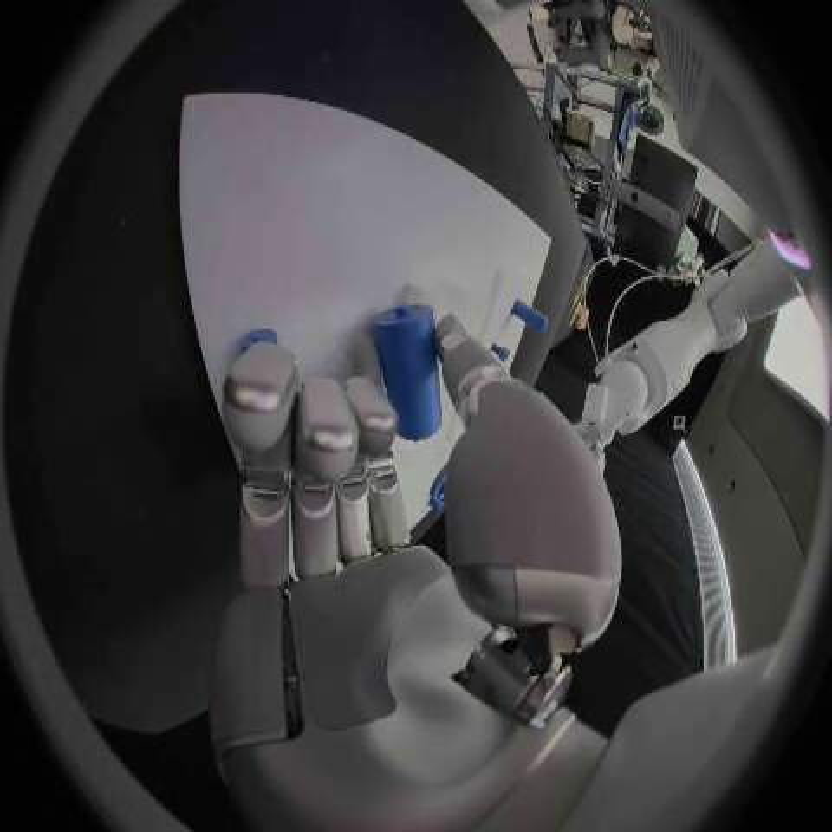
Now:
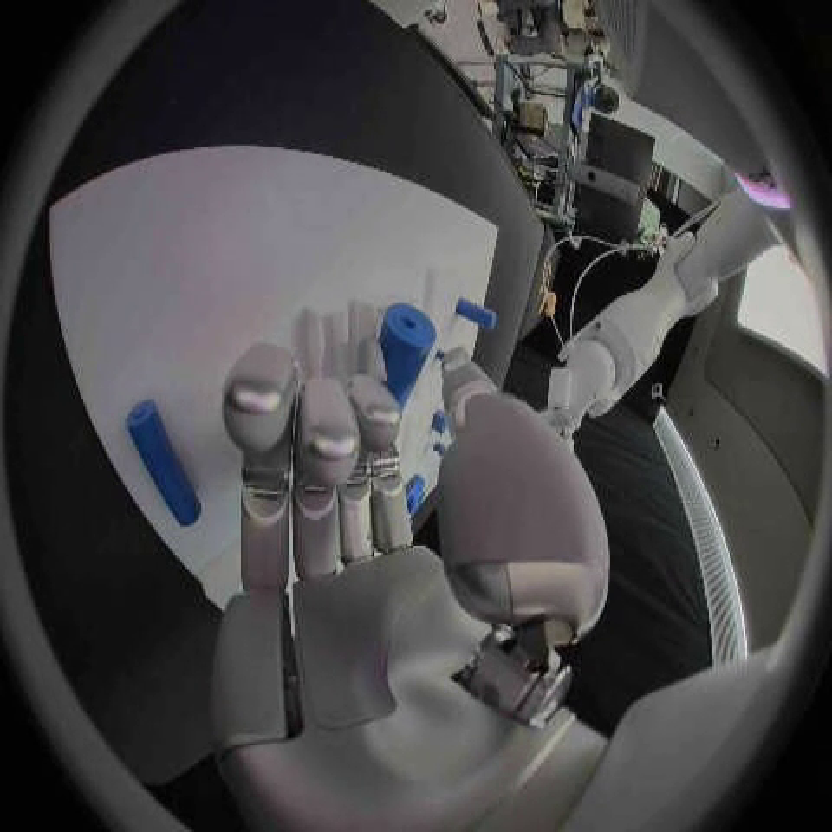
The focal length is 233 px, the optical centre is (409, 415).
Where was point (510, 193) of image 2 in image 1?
[561, 202]
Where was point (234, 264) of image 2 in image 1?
[350, 222]
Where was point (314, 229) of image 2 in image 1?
[416, 210]
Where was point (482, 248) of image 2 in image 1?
[536, 255]
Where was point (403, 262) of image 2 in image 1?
[476, 256]
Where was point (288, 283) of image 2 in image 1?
[390, 252]
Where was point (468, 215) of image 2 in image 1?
[528, 223]
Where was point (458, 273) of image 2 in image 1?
[515, 274]
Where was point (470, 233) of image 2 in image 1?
[526, 238]
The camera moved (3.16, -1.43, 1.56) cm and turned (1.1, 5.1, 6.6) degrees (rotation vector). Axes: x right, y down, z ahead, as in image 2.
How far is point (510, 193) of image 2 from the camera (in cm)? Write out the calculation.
Match in image 1: (561, 202)
Lens distortion: too large to triangulate
Estimated depth ~ 26.3 cm
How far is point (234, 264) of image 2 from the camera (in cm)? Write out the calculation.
Match in image 1: (350, 222)
Lens distortion: too large to triangulate
Estimated depth ~ 7.6 cm
